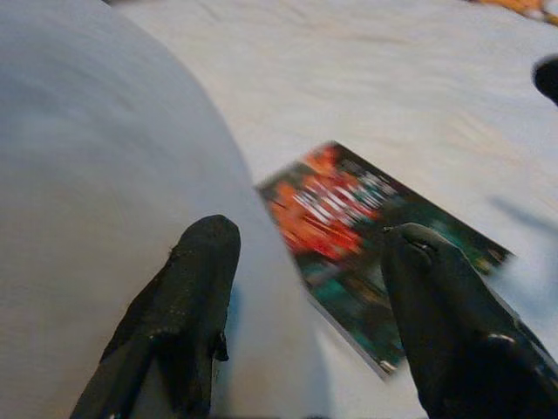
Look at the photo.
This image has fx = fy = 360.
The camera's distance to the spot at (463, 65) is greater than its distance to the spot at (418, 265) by 477 millimetres.
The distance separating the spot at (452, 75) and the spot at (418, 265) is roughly 554 millimetres.
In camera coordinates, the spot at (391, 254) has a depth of 95 millimetres.
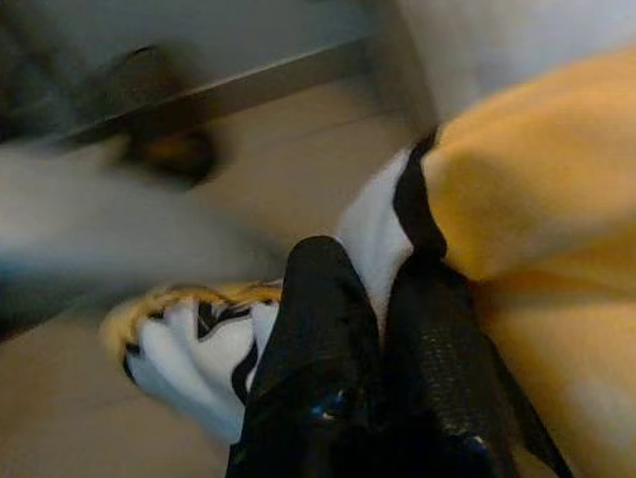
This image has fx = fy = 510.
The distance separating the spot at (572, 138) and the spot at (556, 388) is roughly 35 millimetres.
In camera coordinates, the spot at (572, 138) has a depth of 65 millimetres.
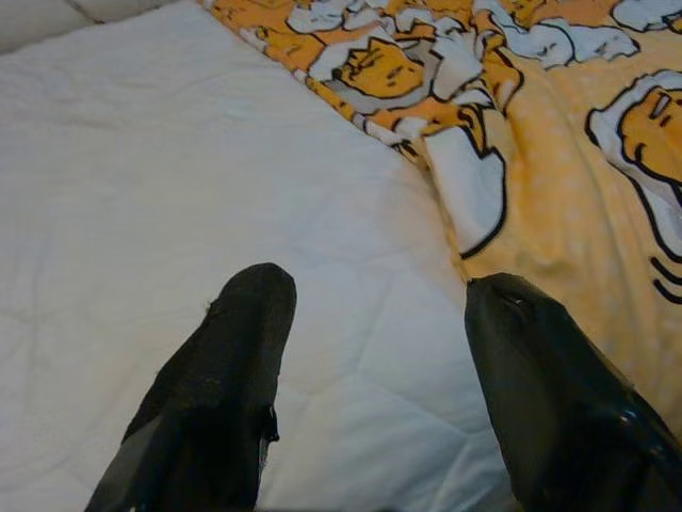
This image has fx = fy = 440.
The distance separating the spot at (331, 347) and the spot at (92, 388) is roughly 171 millimetres.
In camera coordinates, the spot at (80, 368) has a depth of 318 millimetres.
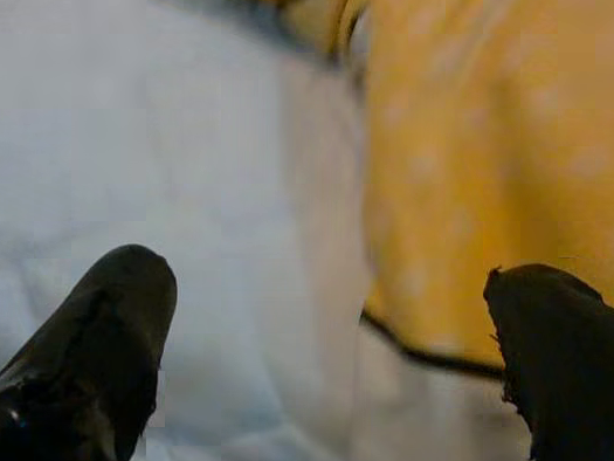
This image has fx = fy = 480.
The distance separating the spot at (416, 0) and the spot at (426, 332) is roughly 143 millimetres.
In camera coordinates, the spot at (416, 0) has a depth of 209 millimetres.
